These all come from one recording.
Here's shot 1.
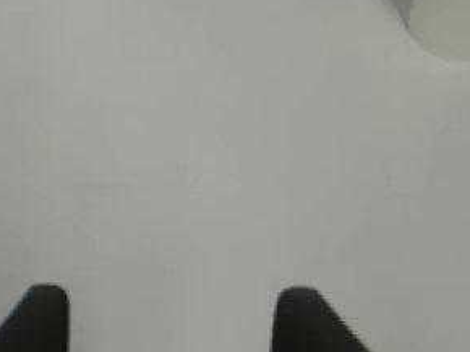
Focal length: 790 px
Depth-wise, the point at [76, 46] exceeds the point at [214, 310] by 7.6 centimetres.
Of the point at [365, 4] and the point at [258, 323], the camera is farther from the point at [365, 4].
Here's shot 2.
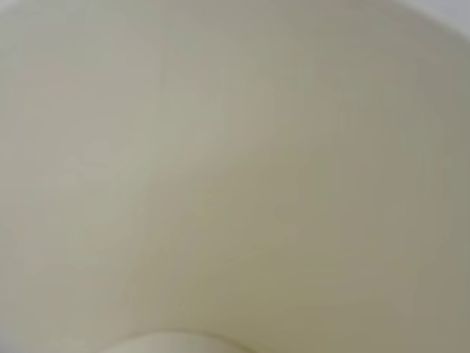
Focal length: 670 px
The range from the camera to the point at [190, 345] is 15.3 centimetres.
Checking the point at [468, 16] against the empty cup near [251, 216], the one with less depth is the empty cup near [251, 216].
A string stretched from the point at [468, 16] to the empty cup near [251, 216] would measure 20.3 centimetres.
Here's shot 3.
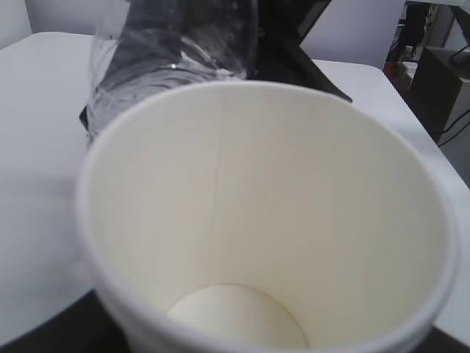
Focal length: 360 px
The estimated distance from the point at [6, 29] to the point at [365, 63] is 61.7 centimetres.
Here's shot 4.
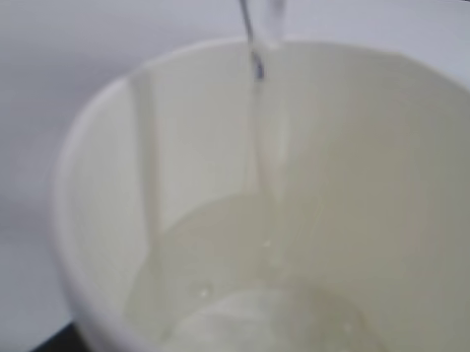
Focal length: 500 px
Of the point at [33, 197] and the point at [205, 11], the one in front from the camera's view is the point at [33, 197].
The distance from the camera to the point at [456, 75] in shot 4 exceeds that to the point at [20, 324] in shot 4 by 21.3 centimetres.
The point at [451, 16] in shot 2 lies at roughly 28.9 centimetres from the camera.
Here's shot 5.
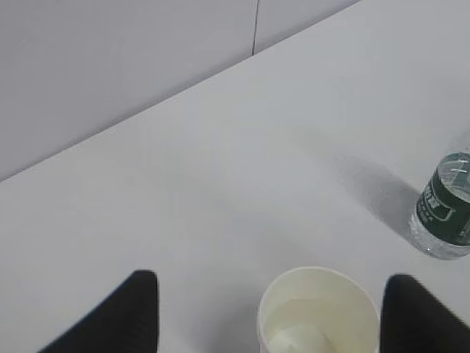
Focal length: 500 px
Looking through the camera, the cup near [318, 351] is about 37.0 centimetres away.
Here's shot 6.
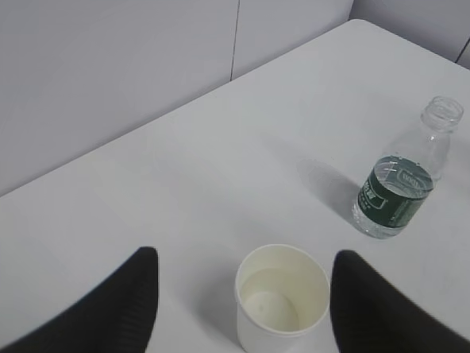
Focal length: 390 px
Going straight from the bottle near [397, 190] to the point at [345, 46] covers 45.3 centimetres.
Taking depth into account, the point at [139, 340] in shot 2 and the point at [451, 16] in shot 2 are 20.8 centimetres apart.
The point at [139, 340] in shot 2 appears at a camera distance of 15.1 centimetres.
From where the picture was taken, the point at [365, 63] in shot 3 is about 67.8 centimetres away.
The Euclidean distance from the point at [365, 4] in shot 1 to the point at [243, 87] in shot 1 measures 11.6 centimetres.
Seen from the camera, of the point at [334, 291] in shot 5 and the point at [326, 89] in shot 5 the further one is the point at [326, 89] in shot 5.
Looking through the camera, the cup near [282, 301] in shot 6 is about 37.7 centimetres away.
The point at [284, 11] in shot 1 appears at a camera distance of 50.0 centimetres.
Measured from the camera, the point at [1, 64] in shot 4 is 34.8 centimetres away.
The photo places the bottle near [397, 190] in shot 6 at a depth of 39.8 centimetres.
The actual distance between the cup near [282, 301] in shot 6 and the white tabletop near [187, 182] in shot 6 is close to 18.3 centimetres.
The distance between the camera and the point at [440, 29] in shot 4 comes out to 49.7 centimetres.
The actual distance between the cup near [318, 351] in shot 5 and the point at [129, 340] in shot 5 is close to 29.9 centimetres.
